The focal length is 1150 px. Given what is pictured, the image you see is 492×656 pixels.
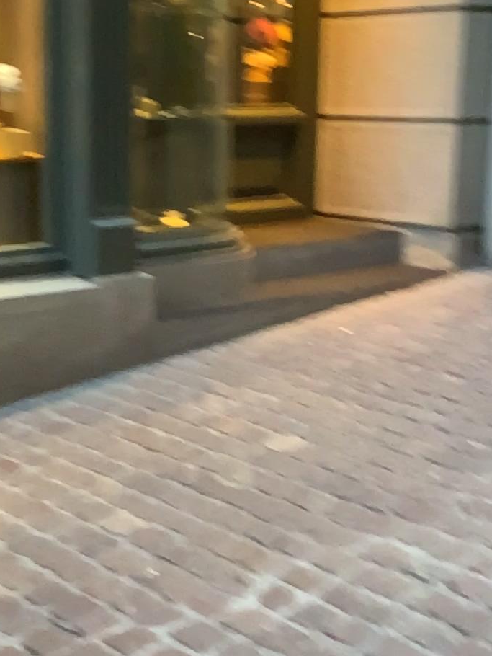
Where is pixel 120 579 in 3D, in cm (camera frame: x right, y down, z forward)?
(-28, 56, 257)

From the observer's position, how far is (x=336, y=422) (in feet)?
11.4

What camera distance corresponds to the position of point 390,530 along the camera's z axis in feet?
9.13

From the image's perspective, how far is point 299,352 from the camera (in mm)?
4121

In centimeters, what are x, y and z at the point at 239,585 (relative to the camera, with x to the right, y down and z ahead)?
(-2, 56, 254)

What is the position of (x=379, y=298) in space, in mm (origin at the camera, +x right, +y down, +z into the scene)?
(543, -120, 4746)

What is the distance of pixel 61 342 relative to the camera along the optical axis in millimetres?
3812

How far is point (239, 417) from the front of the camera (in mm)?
3527

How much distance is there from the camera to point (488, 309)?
4609 mm

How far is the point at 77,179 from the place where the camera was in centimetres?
381

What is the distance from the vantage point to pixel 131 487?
305 cm

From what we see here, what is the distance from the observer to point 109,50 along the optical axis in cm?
378
